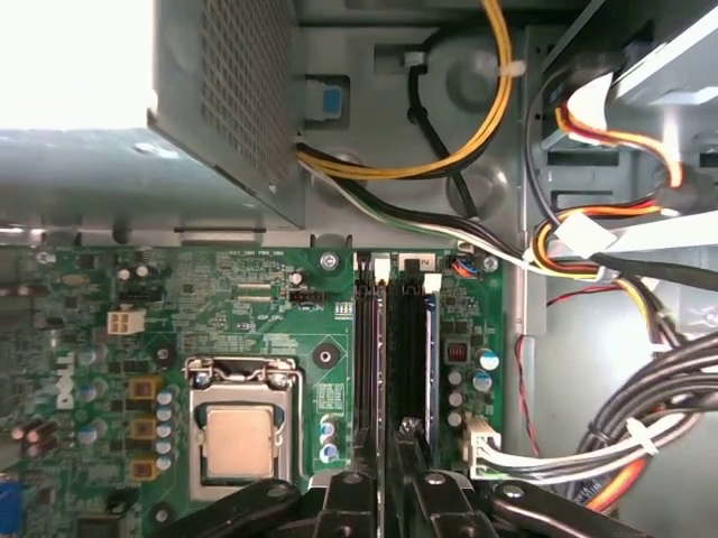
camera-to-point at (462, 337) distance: 199 mm
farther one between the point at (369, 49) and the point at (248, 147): the point at (369, 49)
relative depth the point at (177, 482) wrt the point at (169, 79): 135 mm
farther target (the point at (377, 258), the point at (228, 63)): the point at (377, 258)
